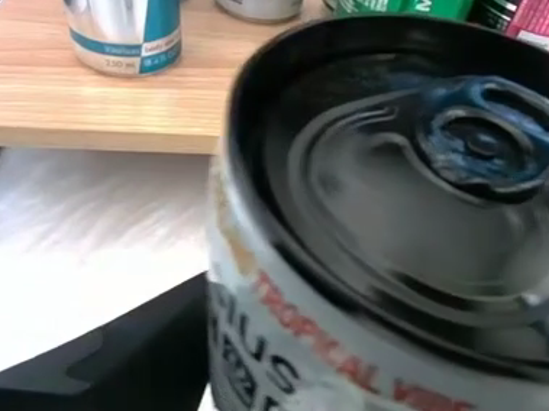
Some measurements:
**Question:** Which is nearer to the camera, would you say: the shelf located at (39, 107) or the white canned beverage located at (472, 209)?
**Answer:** the white canned beverage

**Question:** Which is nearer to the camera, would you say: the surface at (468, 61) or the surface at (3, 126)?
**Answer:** the surface at (468, 61)

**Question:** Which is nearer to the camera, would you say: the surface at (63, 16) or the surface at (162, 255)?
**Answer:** the surface at (162, 255)

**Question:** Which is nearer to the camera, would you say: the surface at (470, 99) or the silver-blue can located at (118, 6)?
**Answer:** the surface at (470, 99)

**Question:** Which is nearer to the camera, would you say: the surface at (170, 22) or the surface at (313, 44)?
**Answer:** the surface at (313, 44)

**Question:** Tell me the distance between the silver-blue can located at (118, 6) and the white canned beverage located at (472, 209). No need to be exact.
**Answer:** 19 centimetres

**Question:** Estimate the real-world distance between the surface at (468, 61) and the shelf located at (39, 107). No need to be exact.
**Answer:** 19 centimetres

